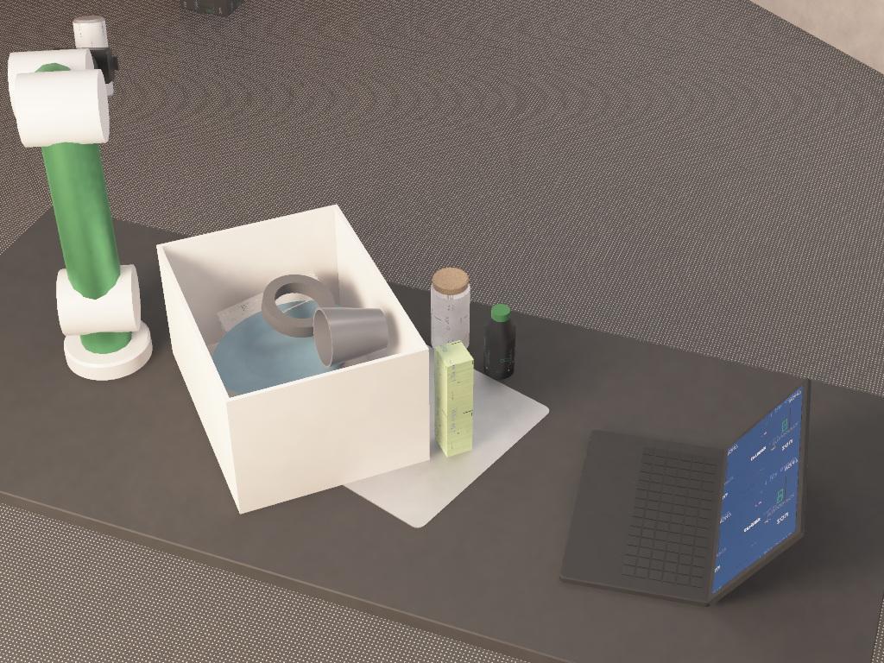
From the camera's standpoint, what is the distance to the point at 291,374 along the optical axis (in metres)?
2.170

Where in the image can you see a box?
[453,398]

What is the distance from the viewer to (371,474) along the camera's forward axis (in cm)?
216.8

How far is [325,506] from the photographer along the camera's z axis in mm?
2125

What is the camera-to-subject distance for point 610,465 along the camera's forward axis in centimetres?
217.4

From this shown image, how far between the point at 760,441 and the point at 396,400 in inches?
21.05

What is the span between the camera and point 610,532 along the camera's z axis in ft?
6.785

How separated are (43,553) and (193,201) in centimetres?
132.6

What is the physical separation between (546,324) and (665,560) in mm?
564

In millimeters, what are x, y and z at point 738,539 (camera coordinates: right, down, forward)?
(410, 288, 1988)

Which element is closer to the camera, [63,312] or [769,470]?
[769,470]

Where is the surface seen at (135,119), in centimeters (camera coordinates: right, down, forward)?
(-93.3, -64.6, 438.5)

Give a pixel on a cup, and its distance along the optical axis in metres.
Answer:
(348, 333), 2.097 metres

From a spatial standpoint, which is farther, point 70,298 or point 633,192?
point 633,192

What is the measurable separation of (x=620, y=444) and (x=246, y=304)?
2.118ft

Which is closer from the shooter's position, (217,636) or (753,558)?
(753,558)

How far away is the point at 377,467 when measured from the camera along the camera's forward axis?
216.4 centimetres

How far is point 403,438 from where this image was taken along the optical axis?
214.8 centimetres

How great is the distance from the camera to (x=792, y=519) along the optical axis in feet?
6.180
